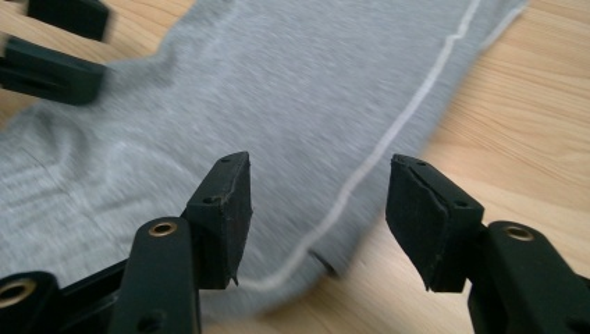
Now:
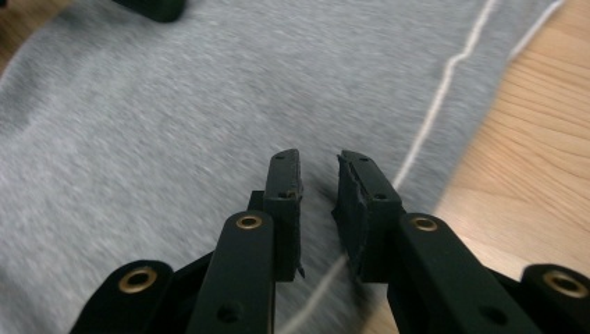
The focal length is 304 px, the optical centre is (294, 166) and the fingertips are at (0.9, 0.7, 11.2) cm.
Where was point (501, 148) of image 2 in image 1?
[468, 117]
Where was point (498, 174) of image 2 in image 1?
[467, 133]
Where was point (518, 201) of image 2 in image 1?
[482, 149]
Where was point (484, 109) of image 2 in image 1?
[455, 93]
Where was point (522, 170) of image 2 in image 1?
[483, 130]
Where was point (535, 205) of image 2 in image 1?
[493, 151]
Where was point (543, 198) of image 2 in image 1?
[499, 146]
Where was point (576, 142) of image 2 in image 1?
[521, 113]
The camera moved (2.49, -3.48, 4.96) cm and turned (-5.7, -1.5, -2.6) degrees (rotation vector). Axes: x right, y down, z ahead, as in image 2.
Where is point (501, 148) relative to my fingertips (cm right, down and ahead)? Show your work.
Match in image 1: (468, 117)
Lens distortion: small
Without the rotation = (468, 117) rotated by (5.7, 1.5, 2.6) degrees = (485, 93)
Shift in y = 93 - 148 = -55 px
Pixels from centre = 93 - 166 = -73 px
Depth = (focal length × move down - pixels from centre × move ahead) / shift = (304 × (-3.48) - (-73) × 4.96) / (-55) = (-1057.92 - (-362.08)) / (-55) = -695.84 / (-55) = 12.7 cm
Right of the camera ≈ 8.8 cm
Down from the camera ≈ -0.8 cm
Offset = (right, down, depth) - fingertips = (8.8, -0.8, 12.7) - (0.9, 0.7, 11.2) = (7.9, -1.5, 1.5) cm
Between the fingers? no
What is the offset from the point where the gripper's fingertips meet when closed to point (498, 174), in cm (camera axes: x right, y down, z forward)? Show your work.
Match in image 1: (467, 133)
Lens distortion: small
Without the rotation = (467, 133) rotated by (5.7, 1.5, 2.6) degrees = (482, 110)
Shift in y = 110 - 174 = -64 px
Pixels from centre = 110 - 166 = -56 px
Depth = (focal length × move down - pixels from centre × move ahead) / shift = (304 × (-3.48) - (-56) × 4.96) / (-64) = (-1057.92 - (-277.76)) / (-64) = -780.16 / (-64) = 12.2 cm
Right of the camera = (x - centre x) × depth / focal length = (498 - 294) × 12.2 / 304 = 8.2 cm
Down from the camera = (y - centre y) × depth / focal length = (174 - 166) × 12.2 / 304 = 0.3 cm
Offset = (right, down, depth) - fingertips = (8.2, 0.3, 12.2) - (0.9, 0.7, 11.2) = (7.3, -0.4, 1.0) cm
Between the fingers? no
